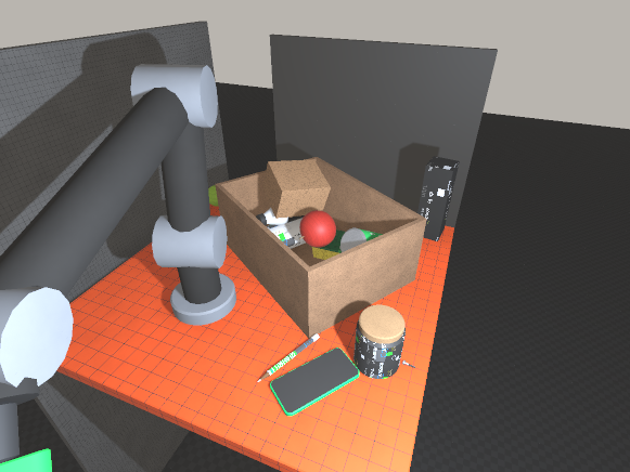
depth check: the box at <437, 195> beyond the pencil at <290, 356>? Yes.
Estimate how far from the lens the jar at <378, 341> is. 617mm.
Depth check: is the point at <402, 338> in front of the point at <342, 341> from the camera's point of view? Yes.
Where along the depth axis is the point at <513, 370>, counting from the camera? 1655mm.
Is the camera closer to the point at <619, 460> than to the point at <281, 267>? No.
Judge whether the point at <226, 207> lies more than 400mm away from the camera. Yes.
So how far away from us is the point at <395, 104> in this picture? 1299mm.
